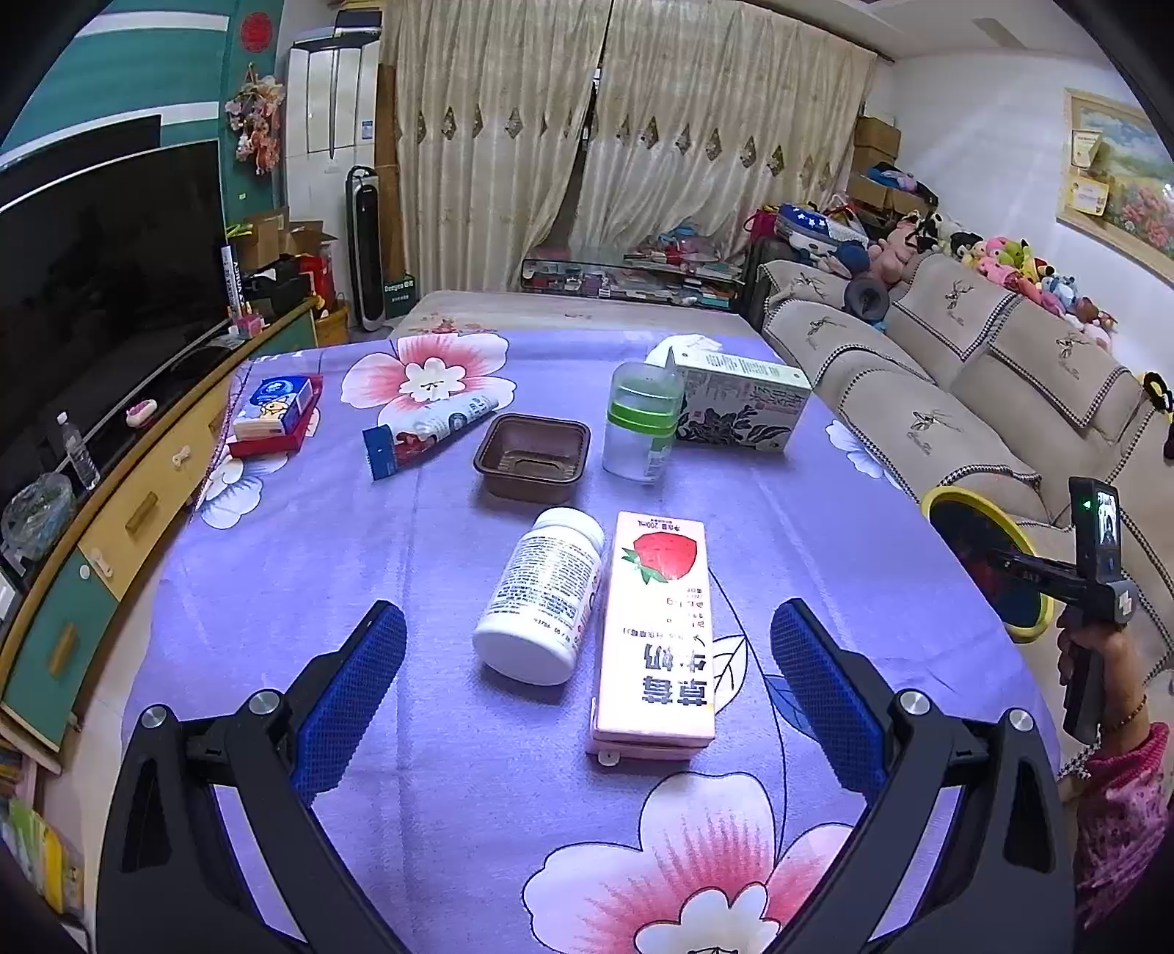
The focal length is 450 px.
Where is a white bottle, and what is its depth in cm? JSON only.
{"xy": [544, 595], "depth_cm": 18.8}
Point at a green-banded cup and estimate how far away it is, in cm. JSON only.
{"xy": [643, 423], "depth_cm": 29.2}
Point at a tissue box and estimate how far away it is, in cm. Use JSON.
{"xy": [742, 401], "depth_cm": 33.5}
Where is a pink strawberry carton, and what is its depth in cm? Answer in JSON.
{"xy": [657, 624], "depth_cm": 19.0}
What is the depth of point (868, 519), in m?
0.31
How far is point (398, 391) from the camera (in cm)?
38.9
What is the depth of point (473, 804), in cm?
15.2
